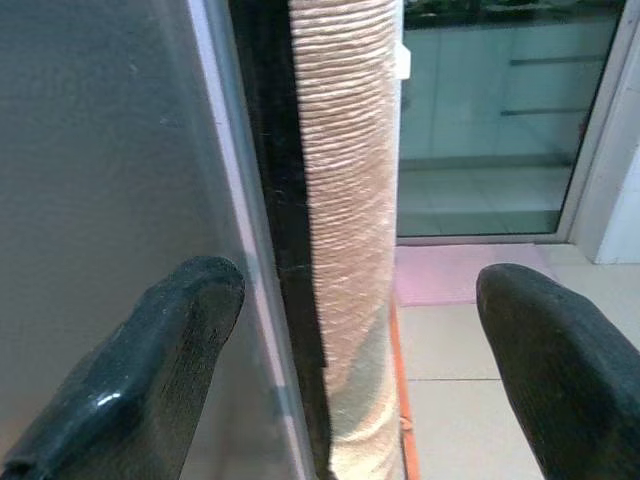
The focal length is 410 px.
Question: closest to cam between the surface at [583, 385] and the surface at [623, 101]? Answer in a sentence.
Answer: Between the surface at [583, 385] and the surface at [623, 101], the one that comes first in depth is the surface at [583, 385].

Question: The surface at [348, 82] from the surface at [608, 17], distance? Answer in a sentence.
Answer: From the surface at [348, 82] to the surface at [608, 17] it is 55.0 inches.

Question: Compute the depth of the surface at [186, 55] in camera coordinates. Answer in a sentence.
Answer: The camera sees the surface at [186, 55] at a depth of 3.4 inches.

